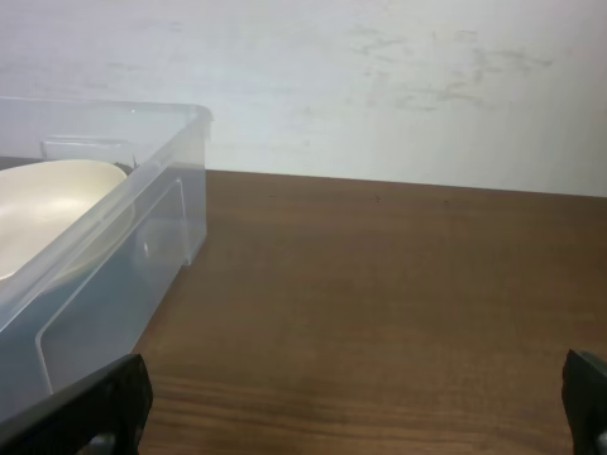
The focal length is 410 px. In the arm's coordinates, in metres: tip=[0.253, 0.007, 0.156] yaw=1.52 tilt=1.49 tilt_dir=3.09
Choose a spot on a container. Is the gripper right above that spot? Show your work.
Container: at (53, 326)
Going straight down, the gripper lands: below the picture
Offset right in the picture ≈ -0.145 m
Offset up in the picture ≈ 0.086 m
Picture right, in the arm's axes = (cos(yaw), sin(yaw)) = (cos(1.52), sin(1.52)) = (0.051, 0.999)
Picture up, in the arm's axes = (-sin(yaw), cos(yaw)) = (-0.999, 0.051)
Move = offset right × picture right + offset up × picture up = -0.145 × (0.051, 0.999) + 0.086 × (-0.999, 0.051) = (-0.093, -0.140) m
Target = tip + move = (0.253, 0.007) + (-0.093, -0.140) = (0.160, -0.133) m
Distance to move = √((-0.093)² + (-0.140)²) = 0.168 m
Lined up (within 0.02 m)? 0.168 ≥ 0.02, so no
